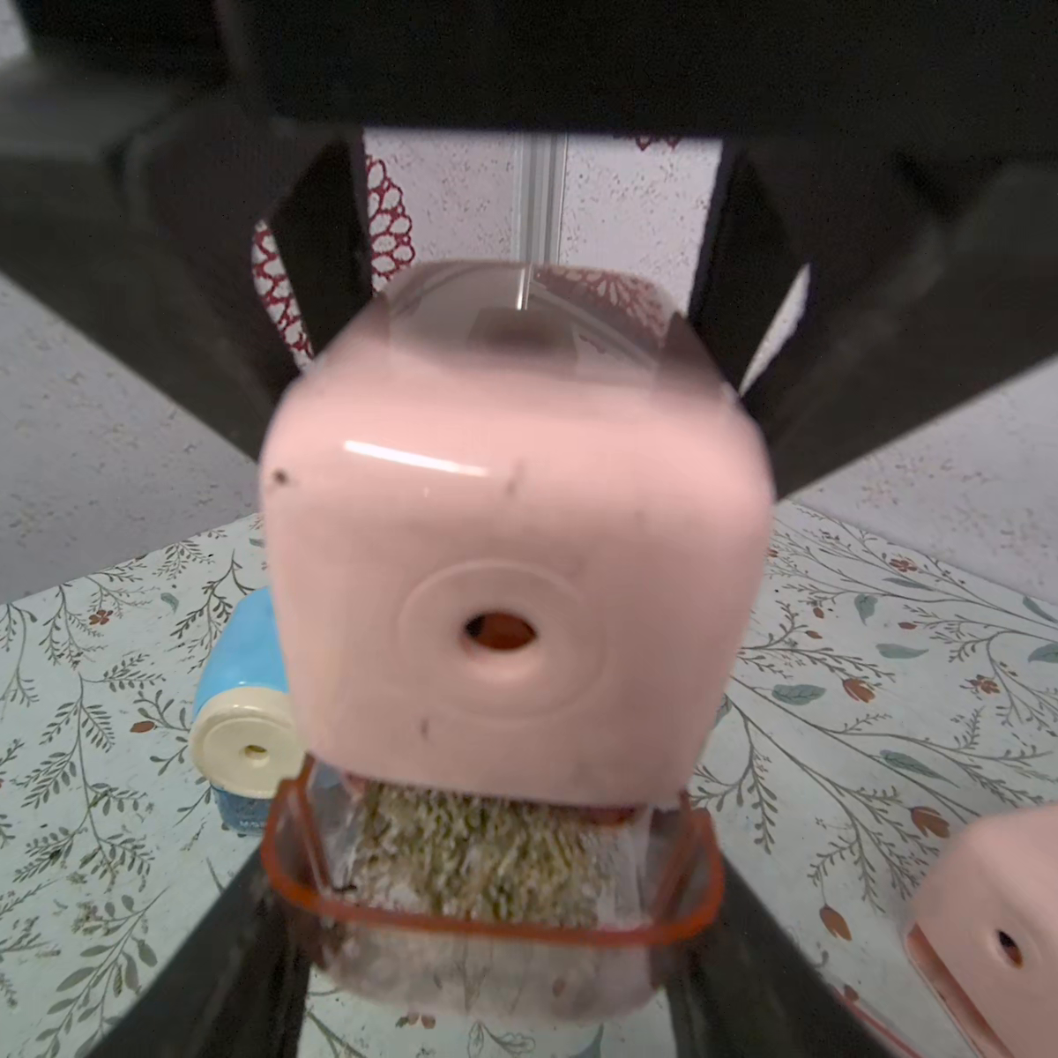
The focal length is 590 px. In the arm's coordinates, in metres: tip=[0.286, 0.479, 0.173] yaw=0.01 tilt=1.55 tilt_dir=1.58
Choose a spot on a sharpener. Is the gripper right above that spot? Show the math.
Sharpener: at (518, 567)
Spot straight below the gripper: (489, 857)
Gap right in the picture ≈ 0.004 m
Gap up in the picture ≈ -0.014 m (as if seen from straight overhead; perspective puts the point's pixel above the landing spot)
Picture right, in the arm's axes = (cos(yaw), sin(yaw)) = (cos(0.01), sin(0.01)) = (1.000, 0.010)
Picture up, in the arm's axes = (-sin(yaw), cos(yaw)) = (-0.010, 1.000)
Move = gap right * picture right + gap up * picture up = 0.004 * (1.000, 0.010) + (-0.014) * (-0.010, 1.000) = (0.004, -0.014) m
New position = tip + move = (0.286, 0.479) + (0.004, -0.014) = (0.290, 0.465) m
Length of the move = sqrt(0.004^2 + (-0.014)^2) = 0.015 m
Lined up (within 0.02 m)? 0.015 < 0.02, so yes
